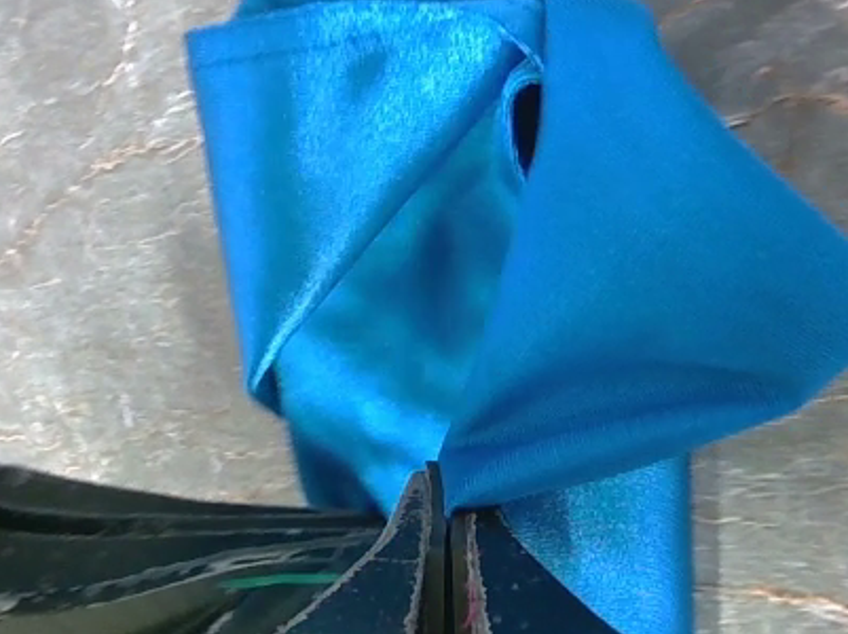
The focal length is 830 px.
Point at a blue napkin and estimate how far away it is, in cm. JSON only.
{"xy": [517, 349], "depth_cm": 12.6}
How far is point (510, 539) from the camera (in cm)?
11.2
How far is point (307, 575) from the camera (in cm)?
16.8
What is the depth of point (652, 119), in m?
0.114
